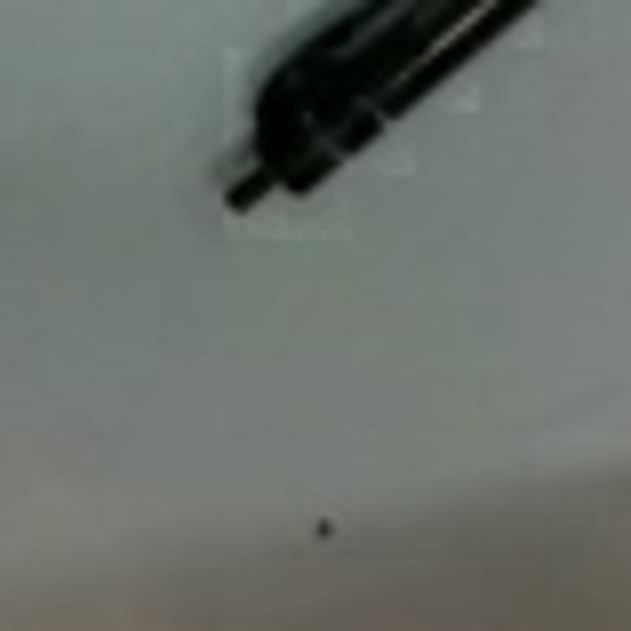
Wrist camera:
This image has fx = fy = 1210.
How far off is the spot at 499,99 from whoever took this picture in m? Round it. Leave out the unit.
0.17
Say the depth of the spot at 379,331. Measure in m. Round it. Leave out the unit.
0.19
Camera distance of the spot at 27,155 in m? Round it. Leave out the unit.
0.18
